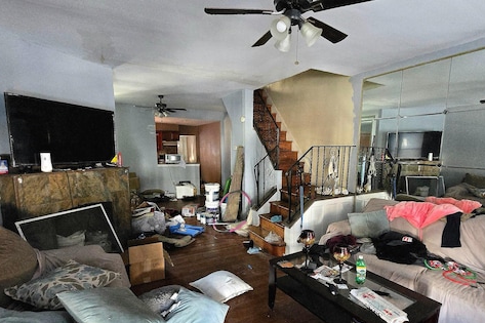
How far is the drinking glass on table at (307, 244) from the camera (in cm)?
219.3
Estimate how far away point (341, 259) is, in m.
1.993
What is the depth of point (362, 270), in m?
1.978
